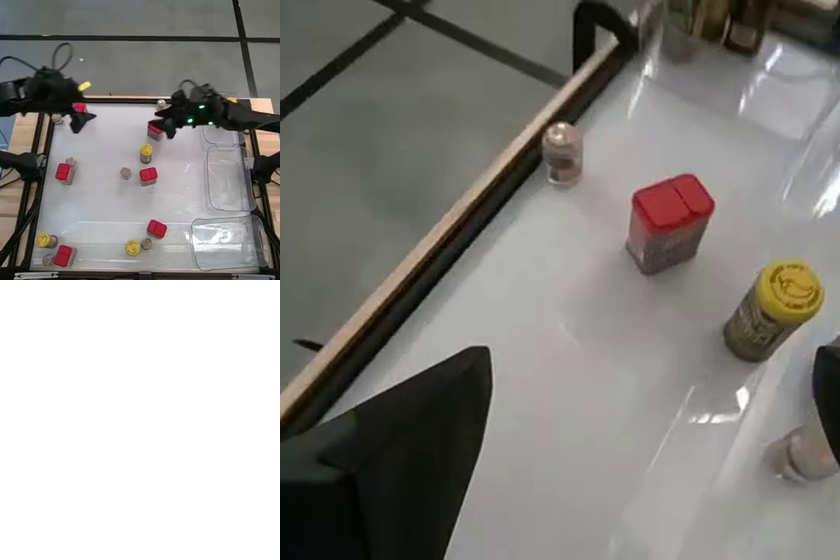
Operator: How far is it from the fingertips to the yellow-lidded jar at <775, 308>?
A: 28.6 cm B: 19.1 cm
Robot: A
